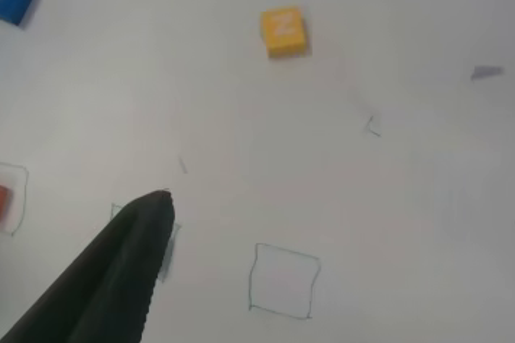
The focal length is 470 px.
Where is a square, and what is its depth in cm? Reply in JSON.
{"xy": [285, 269], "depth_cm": 35.5}
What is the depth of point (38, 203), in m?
0.34
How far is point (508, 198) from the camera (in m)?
0.37
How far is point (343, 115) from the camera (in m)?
0.37
